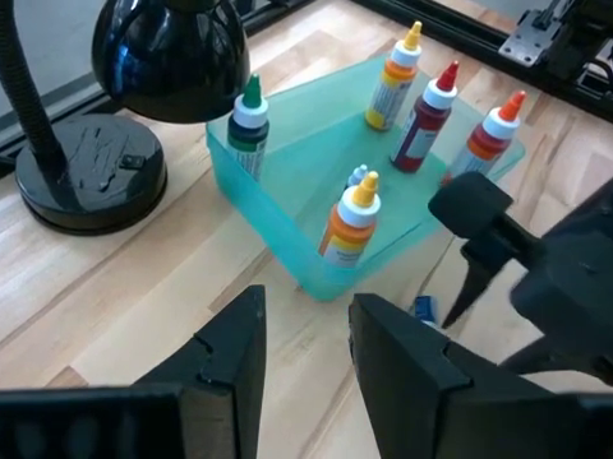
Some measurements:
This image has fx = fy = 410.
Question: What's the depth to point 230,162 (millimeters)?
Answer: It's roughly 338 millimeters from the lens.

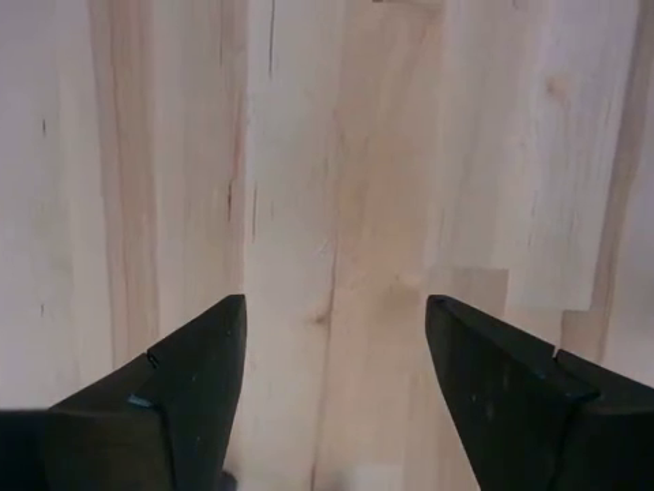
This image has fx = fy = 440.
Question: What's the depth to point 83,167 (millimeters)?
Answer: It's roughly 209 millimeters from the lens.

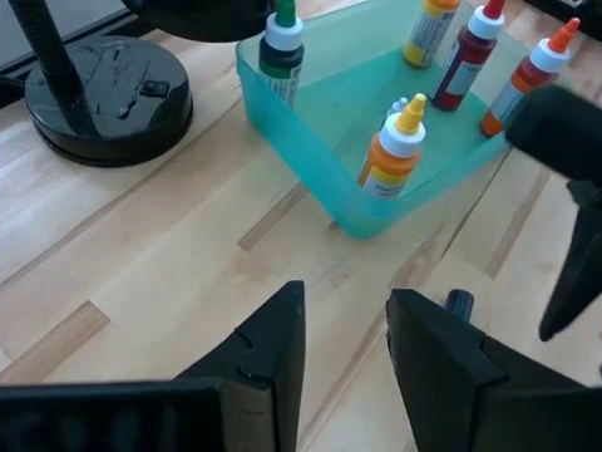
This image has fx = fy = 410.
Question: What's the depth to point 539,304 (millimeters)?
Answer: It's roughly 313 millimeters from the lens.

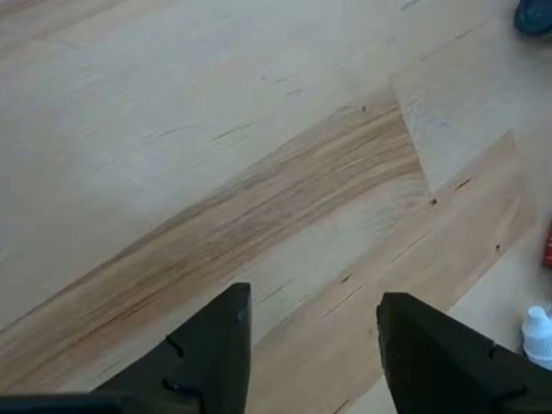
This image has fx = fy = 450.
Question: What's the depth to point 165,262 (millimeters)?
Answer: It's roughly 112 millimeters from the lens.

